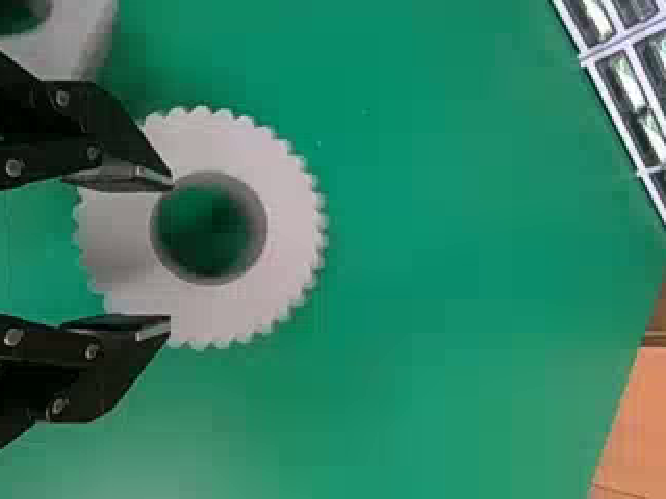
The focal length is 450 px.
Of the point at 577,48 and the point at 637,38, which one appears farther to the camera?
the point at 577,48

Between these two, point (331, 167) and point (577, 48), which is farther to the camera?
point (577, 48)

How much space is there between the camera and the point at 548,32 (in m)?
0.495

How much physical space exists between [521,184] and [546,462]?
0.255 m

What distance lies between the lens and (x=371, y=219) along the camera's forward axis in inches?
12.69

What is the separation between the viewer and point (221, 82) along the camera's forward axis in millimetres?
280

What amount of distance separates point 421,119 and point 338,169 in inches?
3.96

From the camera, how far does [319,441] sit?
27.3 cm

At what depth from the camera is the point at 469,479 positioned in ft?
1.082

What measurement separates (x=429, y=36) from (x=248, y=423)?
34.1cm

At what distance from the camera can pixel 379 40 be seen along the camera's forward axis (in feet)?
1.169

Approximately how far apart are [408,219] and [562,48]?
33.9 cm

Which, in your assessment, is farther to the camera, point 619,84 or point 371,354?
point 619,84

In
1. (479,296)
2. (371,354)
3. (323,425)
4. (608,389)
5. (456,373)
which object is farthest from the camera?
(608,389)

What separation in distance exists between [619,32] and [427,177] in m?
0.321

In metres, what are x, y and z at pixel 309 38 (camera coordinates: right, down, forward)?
(-0.016, -0.150, 0.320)

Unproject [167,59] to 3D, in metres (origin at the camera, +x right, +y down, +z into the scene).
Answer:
(-0.095, -0.110, 0.264)

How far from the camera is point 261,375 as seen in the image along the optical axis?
0.261 metres

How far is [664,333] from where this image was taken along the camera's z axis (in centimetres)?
53.3

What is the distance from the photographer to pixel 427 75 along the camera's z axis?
0.379 meters

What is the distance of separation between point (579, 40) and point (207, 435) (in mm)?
559

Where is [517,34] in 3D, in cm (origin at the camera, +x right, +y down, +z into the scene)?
(19.4, -22.7, 46.2)

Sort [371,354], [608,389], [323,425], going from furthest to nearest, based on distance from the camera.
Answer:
[608,389] > [371,354] > [323,425]
